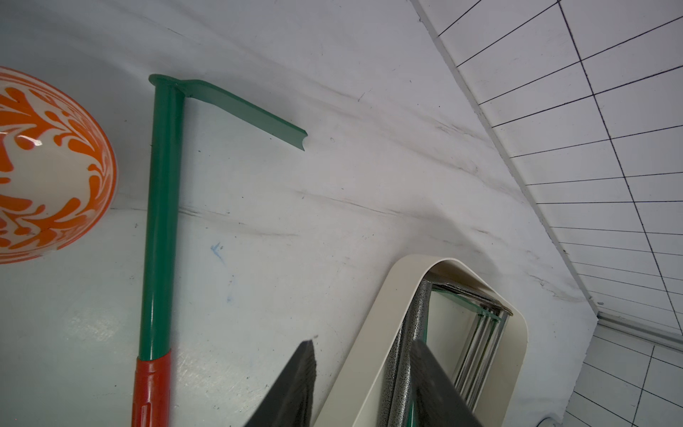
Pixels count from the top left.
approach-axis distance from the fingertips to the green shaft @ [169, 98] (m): 0.164
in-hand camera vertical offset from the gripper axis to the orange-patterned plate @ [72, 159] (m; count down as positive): -0.039
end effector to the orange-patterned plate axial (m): 0.125
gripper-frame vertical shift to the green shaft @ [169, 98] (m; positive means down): -0.078
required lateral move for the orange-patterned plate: left
